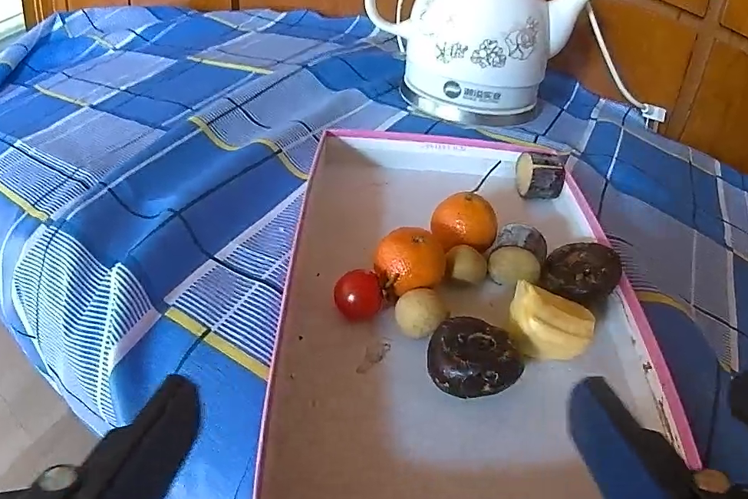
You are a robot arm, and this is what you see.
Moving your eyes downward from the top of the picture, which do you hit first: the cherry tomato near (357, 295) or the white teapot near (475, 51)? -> The white teapot
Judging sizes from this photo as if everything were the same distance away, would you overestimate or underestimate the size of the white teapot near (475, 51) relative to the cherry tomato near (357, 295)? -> Underestimate
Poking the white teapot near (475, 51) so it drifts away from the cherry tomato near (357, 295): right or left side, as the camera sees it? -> Left
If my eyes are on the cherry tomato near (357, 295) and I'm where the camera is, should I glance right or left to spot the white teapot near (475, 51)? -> Right
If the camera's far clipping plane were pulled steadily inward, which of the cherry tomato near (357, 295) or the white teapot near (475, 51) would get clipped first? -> The white teapot
